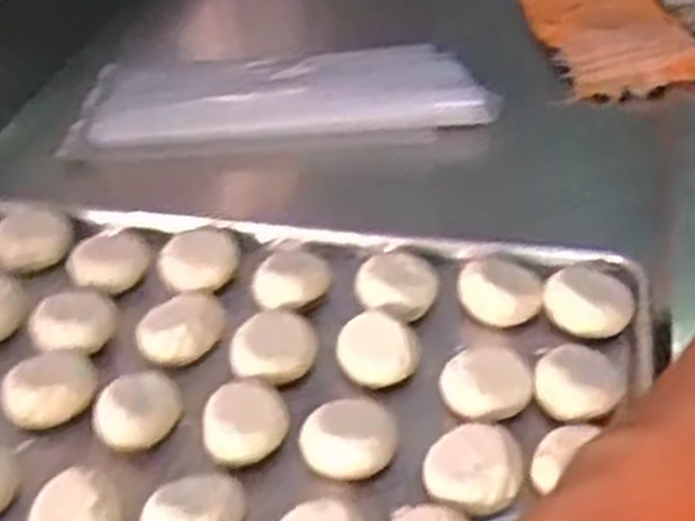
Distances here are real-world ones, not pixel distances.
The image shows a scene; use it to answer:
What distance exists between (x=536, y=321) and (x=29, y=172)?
486mm

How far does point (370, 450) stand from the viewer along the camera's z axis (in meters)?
0.636

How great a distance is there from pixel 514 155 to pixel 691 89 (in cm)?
19.9

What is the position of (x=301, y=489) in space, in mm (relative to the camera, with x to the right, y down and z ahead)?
(-28, 139, 633)

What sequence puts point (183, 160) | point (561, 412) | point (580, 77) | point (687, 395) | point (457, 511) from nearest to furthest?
point (687, 395) → point (457, 511) → point (561, 412) → point (183, 160) → point (580, 77)

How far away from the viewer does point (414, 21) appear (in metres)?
1.902

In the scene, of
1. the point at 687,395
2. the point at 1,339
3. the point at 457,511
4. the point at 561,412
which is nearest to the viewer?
the point at 687,395

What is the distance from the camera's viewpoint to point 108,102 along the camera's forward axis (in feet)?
3.344

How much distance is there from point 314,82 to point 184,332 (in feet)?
1.313

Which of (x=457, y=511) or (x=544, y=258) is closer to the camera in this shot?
(x=457, y=511)

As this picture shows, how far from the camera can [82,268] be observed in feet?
2.581

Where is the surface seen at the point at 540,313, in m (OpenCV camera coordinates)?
(0.139, 0.038, 0.742)

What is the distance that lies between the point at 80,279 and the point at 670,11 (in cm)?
72.5

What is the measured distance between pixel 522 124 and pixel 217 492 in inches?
21.03

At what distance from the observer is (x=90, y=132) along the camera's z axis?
0.985 m

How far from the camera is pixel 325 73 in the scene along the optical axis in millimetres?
1048

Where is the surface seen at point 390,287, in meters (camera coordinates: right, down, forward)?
(0.031, 0.019, 0.749)

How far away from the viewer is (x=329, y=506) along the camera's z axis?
59.2cm

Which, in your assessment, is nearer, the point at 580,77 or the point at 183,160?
the point at 183,160

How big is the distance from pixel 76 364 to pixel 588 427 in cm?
34.5

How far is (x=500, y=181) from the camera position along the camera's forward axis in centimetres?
96.9

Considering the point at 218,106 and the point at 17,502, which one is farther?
the point at 218,106

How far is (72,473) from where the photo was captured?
62.2 cm
